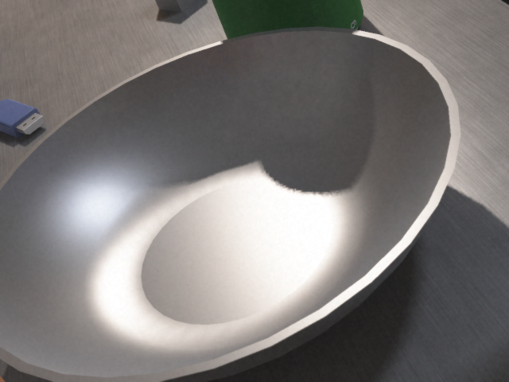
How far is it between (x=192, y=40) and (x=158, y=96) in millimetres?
120

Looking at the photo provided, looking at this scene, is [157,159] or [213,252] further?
[157,159]

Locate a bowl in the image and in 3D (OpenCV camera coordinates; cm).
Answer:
[221,206], at (-1.4, 0.6, 31.4)

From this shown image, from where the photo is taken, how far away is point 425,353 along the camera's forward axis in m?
0.232

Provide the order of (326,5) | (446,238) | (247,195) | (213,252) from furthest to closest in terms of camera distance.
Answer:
(326,5) → (247,195) → (213,252) → (446,238)

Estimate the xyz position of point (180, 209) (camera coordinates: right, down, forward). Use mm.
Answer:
(-31, 8, 321)

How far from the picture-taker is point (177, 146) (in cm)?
33.9

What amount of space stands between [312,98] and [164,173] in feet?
0.238

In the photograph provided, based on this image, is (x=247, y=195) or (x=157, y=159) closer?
(x=247, y=195)

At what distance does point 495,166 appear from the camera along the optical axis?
28.4cm

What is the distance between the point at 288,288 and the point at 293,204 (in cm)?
4.4

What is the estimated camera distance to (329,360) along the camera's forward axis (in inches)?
9.50

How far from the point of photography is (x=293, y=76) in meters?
0.327

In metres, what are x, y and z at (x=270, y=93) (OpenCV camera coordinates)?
(0.007, -0.042, 0.332)

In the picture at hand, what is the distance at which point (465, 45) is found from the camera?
0.351 metres

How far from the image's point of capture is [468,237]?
0.858ft

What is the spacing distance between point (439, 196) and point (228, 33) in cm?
19.8

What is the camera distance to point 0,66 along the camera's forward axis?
52.2cm
